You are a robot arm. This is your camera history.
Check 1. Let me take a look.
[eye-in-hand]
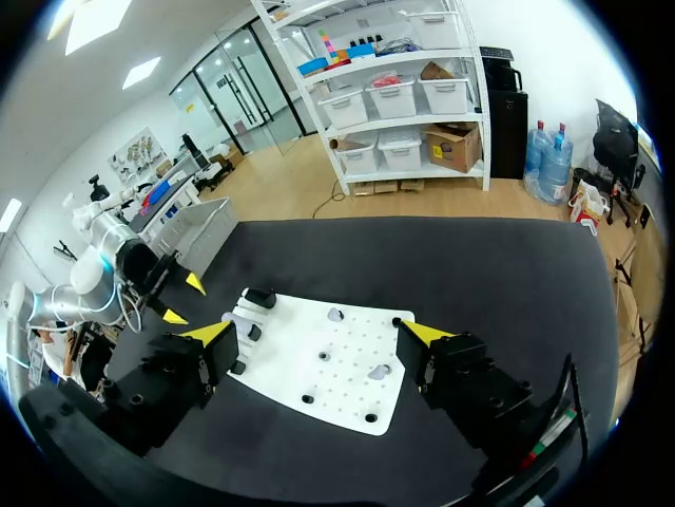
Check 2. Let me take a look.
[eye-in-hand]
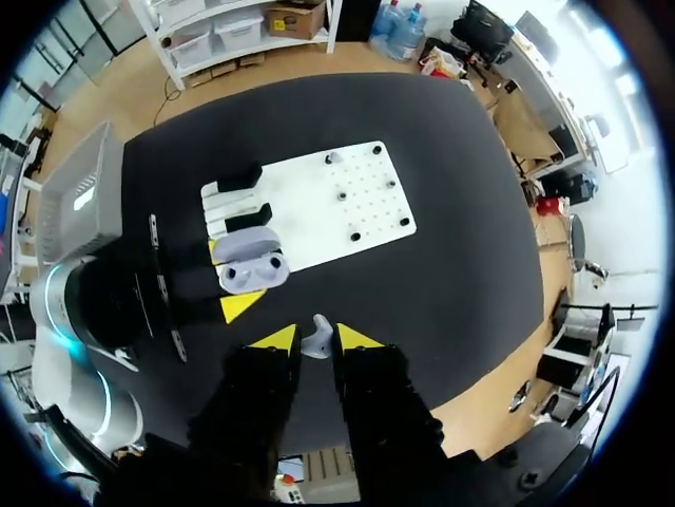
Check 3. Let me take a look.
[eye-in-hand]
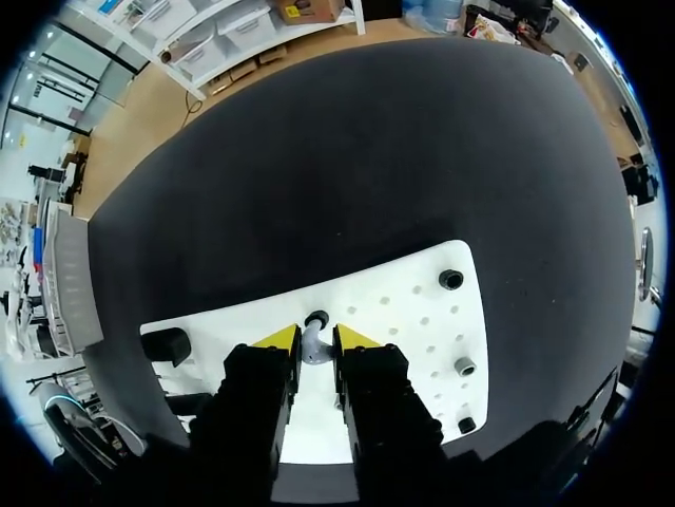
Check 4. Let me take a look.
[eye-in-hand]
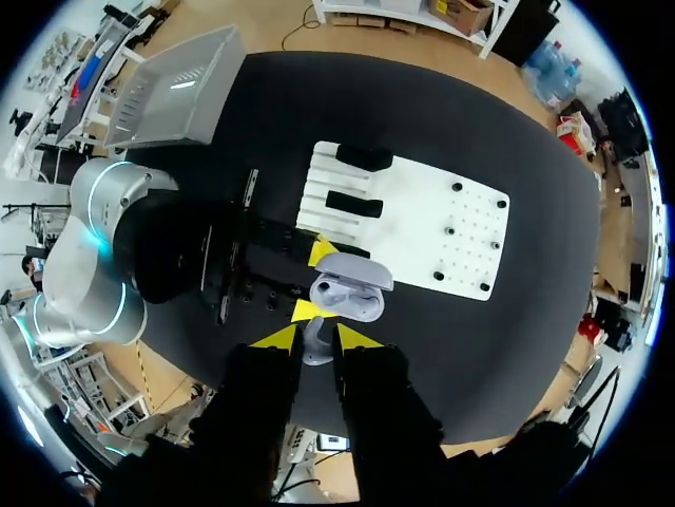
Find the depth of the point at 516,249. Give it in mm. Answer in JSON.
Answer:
{"result_mm": 249}
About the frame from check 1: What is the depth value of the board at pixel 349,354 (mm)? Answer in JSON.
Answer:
{"result_mm": 252}
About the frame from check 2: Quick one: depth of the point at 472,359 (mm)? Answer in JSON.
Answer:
{"result_mm": 316}
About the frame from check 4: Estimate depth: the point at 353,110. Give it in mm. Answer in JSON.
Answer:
{"result_mm": 277}
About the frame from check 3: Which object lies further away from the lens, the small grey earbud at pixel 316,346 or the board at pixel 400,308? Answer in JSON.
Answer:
{"result": "board"}
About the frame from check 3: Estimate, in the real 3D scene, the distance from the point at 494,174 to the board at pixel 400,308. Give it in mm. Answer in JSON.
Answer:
{"result_mm": 112}
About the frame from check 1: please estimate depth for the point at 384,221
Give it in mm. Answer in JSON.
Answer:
{"result_mm": 396}
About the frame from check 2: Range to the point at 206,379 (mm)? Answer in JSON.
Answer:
{"result_mm": 271}
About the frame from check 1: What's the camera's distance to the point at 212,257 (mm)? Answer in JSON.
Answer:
{"result_mm": 522}
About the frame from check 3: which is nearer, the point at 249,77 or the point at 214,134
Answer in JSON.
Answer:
{"result": "point at 214,134"}
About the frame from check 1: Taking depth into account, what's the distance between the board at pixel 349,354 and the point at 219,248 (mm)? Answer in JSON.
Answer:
{"result_mm": 444}
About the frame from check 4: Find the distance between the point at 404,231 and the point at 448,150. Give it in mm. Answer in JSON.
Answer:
{"result_mm": 139}
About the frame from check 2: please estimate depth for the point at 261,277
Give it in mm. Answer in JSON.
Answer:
{"result_mm": 149}
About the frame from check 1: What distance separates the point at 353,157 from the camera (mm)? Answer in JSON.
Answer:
{"result_mm": 1566}
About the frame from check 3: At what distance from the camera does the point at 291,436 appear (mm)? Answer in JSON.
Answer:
{"result_mm": 128}
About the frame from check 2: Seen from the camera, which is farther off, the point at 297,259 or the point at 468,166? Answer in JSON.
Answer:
{"result": "point at 468,166"}
